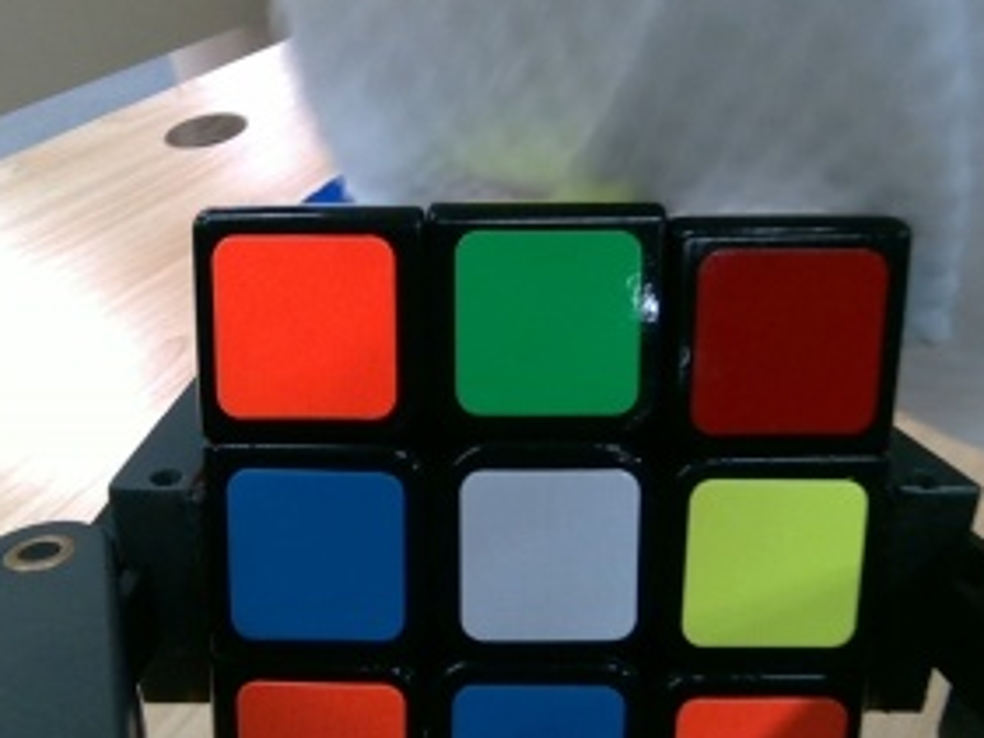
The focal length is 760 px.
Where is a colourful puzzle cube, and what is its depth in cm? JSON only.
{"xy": [548, 515], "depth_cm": 7.0}
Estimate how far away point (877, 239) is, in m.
0.066
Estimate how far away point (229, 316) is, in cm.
6.9
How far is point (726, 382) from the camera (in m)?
0.067
